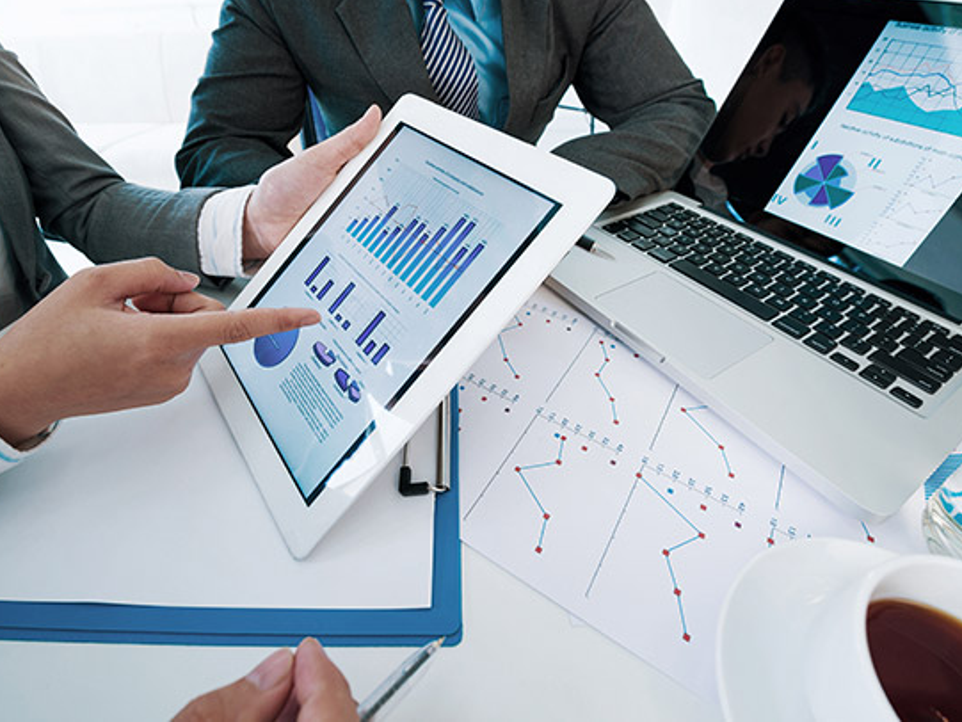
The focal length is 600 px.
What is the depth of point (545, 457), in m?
0.324
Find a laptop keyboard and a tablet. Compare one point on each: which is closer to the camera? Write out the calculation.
Laptop keyboard: pixel (806, 303), depth ~ 39.8 cm
Tablet: pixel (390, 303), depth ~ 30.5 cm
Compare the depths: 30.5 < 39.8
Answer: tablet
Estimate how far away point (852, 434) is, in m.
0.316
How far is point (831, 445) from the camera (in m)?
0.311
